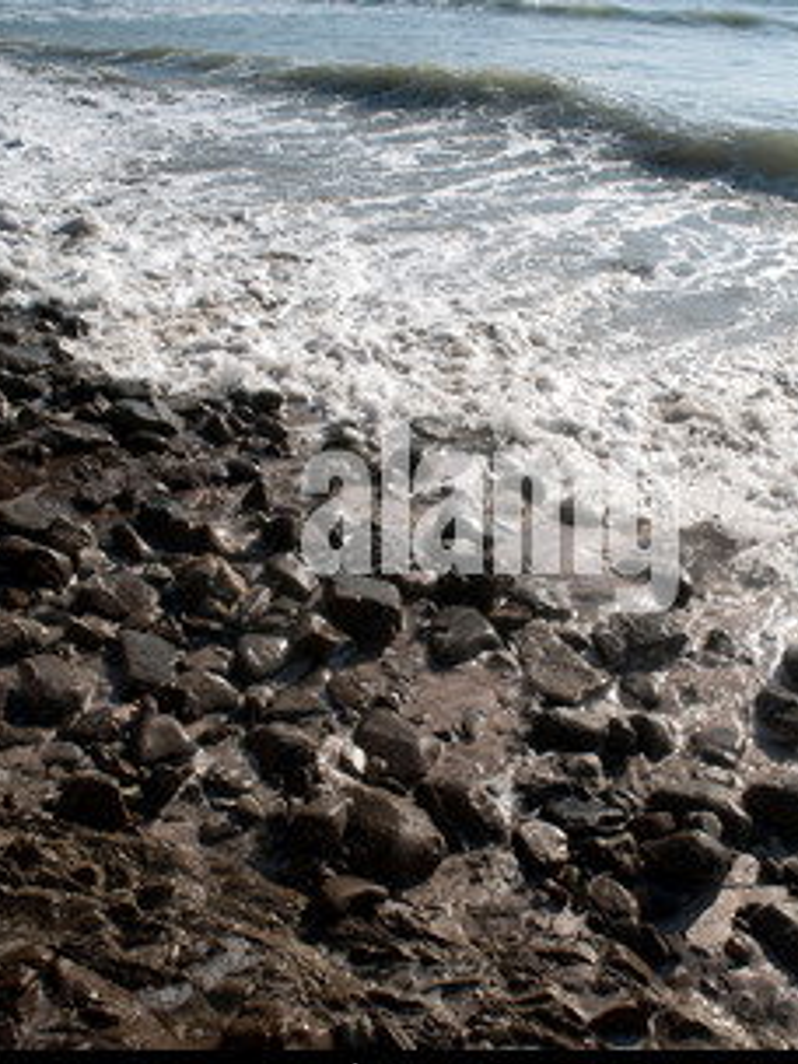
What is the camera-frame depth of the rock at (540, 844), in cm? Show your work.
Edges: (514, 846), (569, 846)
Real span parallel to the image plane: about 14.1 cm
Apparent span = 569 - 514 = 55 px
Focal length: about 940 px
Distance = focal length * real span / apparent span = 940 * 14.1 / 55 = 241.0 cm
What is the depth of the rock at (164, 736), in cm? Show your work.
Edges: (131, 745), (197, 745)
Real span parallel to the image plane: about 18.0 cm
Apparent span = 197 - 131 = 66 px
Distance = focal length * real span / apparent span = 940 * 18.0 / 66 = 256.4 cm
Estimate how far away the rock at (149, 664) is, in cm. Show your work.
Edges: (148, 632), (148, 691)
Real span parallel to the image plane: about 18.0 cm
Apparent span = 691 - 632 = 59 px
Distance = focal length * real span / apparent span = 940 * 18.0 / 59 = 286.8 cm
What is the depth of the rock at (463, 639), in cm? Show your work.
Edges: (428, 640), (499, 640)
Real span parallel to the image plane: about 23.6 cm
Apparent span = 499 - 428 = 71 px
Distance = focal length * real span / apparent span = 940 * 23.6 / 71 = 312.5 cm
